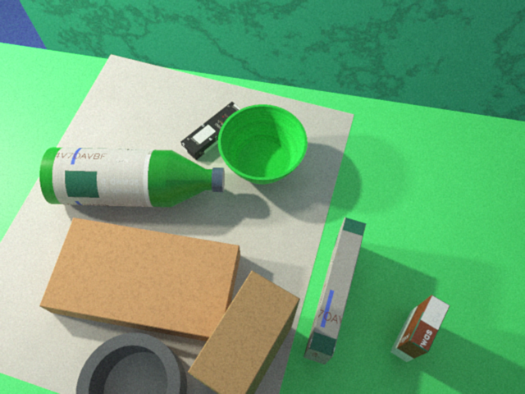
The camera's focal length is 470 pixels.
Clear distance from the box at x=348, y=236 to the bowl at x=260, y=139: 3.3 inches
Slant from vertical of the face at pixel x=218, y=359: 90 deg
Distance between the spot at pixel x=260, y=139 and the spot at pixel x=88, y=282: 10.9 inches
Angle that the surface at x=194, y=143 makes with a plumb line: 90 deg
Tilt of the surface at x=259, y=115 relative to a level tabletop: 70 deg
